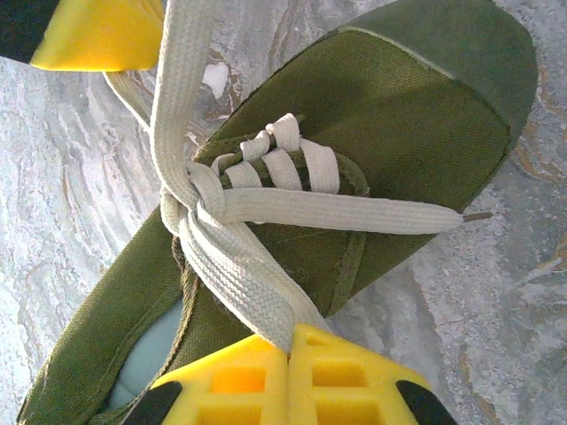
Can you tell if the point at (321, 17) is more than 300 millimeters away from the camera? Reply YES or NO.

NO

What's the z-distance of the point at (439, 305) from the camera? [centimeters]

That's 16 centimeters.

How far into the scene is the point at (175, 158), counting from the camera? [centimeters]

Close to 9 centimeters.

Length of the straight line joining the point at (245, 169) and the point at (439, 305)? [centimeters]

It comes to 11 centimeters.

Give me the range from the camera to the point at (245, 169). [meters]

That's 0.11 meters.

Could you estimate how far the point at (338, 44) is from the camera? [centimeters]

15 centimeters or so.

